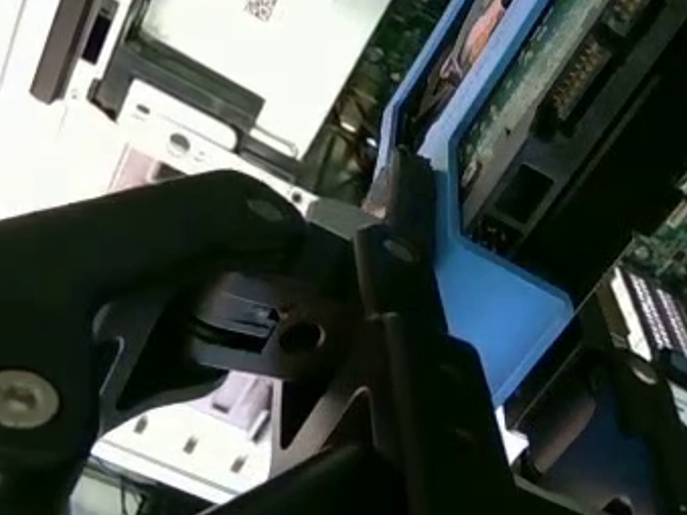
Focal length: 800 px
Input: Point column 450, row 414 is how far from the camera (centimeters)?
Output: 8.4 cm
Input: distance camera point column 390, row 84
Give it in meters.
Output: 0.452 m
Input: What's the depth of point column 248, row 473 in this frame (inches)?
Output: 25.0 in
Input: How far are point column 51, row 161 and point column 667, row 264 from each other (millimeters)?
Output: 390 mm
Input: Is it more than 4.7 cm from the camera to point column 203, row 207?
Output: Yep
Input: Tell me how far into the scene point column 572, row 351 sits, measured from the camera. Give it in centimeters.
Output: 12.8 cm
